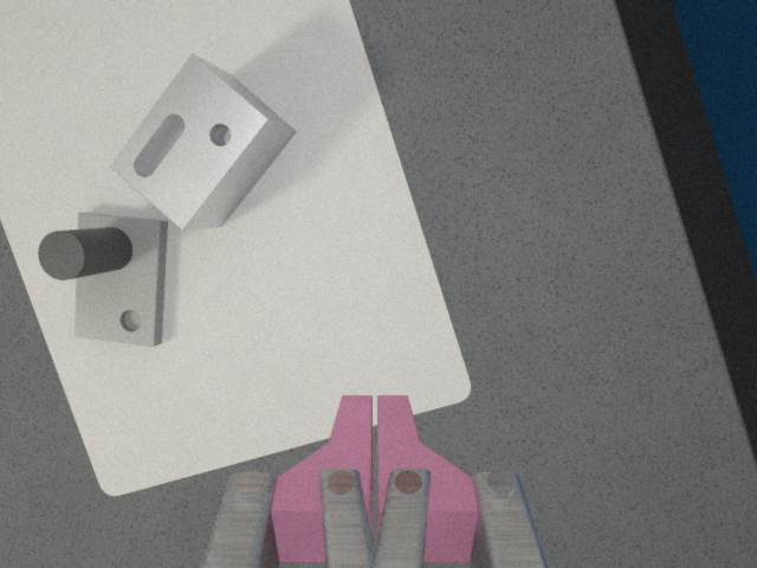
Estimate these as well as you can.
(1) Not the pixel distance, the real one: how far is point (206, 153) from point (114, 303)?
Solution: roughly 5.3 inches
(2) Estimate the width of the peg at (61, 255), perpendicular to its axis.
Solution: roughly 1.1 inches
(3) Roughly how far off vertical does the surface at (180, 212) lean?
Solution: roughly 90°
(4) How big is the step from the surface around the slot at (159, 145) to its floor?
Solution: roughly 0.6 inches
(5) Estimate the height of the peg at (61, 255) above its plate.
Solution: roughly 2.1 inches
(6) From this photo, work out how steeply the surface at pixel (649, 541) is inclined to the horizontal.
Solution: roughly 0°
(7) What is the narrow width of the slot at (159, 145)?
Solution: roughly 0.5 inches
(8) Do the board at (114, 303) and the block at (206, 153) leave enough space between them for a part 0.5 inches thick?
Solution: yes
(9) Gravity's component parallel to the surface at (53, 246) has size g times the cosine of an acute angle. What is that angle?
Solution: roughly 90°
